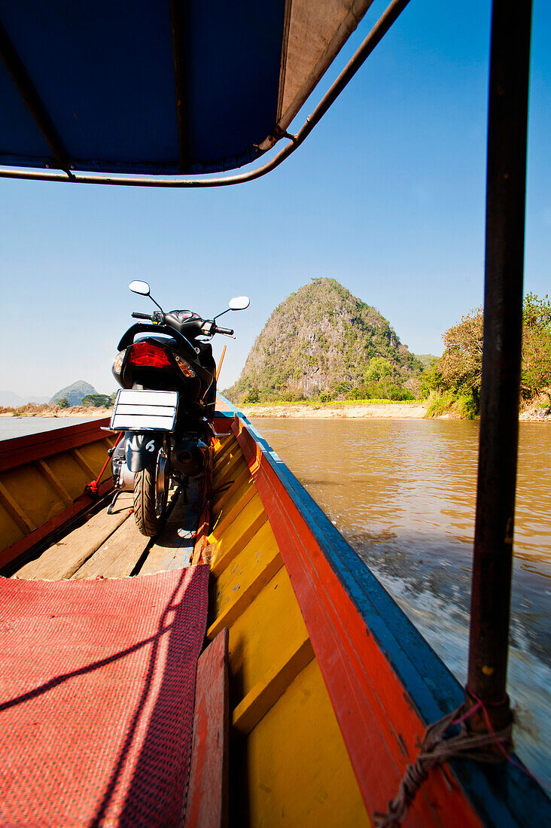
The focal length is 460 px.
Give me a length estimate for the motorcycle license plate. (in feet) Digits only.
0.8
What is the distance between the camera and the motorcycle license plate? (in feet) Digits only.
5.7
